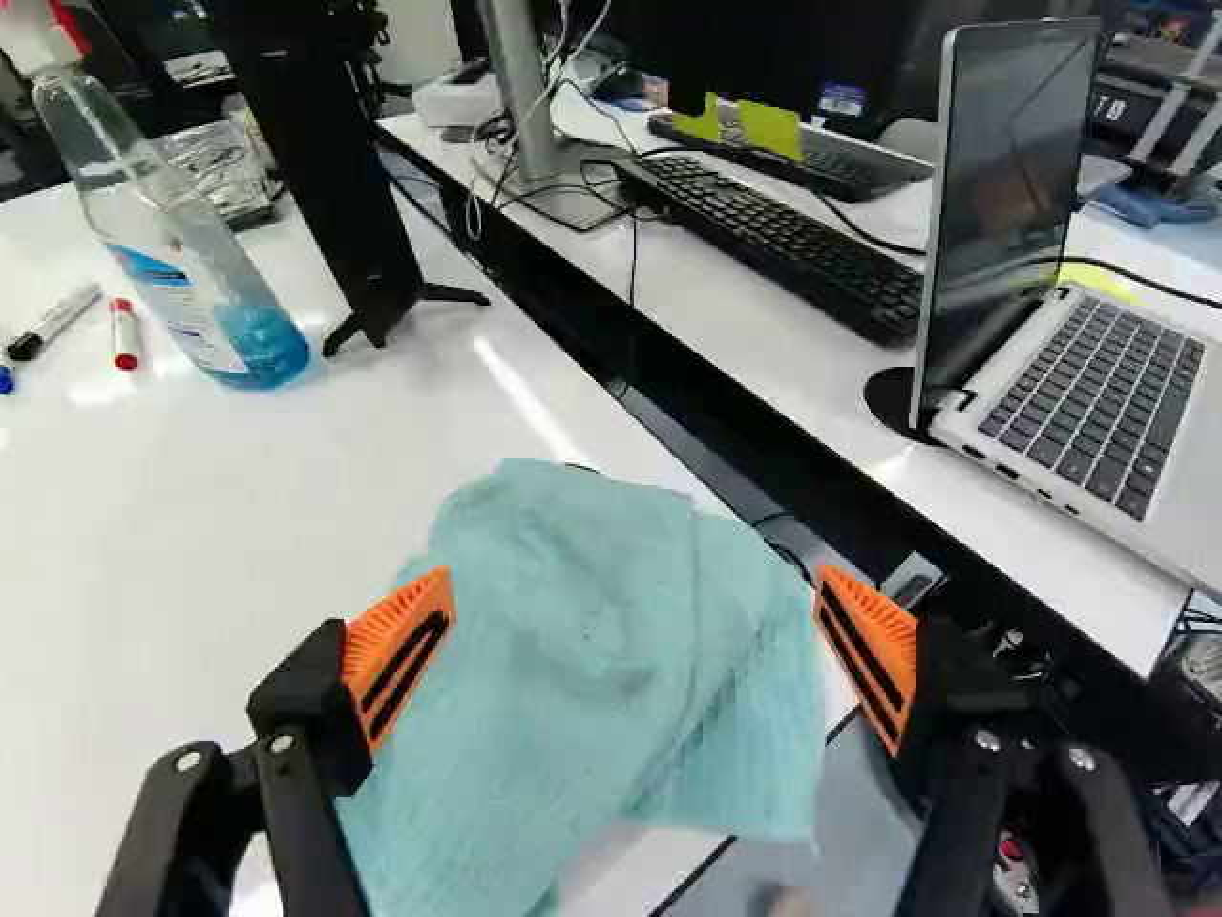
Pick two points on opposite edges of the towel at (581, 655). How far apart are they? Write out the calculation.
Physical span: about 17.4 cm
Endpoints: (581, 469), (581, 845)
Span in the image = 845 - 469 = 376 px
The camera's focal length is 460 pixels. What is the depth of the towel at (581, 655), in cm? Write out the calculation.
Distance from the camera = focal length * physical span / span in the image = 460 * 17.4 / 376 = 21.3 cm
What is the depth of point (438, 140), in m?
0.766
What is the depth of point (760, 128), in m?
0.456
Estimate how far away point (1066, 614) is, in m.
0.249
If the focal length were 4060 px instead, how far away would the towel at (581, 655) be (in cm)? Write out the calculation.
Distance from the camera = focal length * physical span / span in the image = 4060 * 17.4 / 376 = 187.9 cm
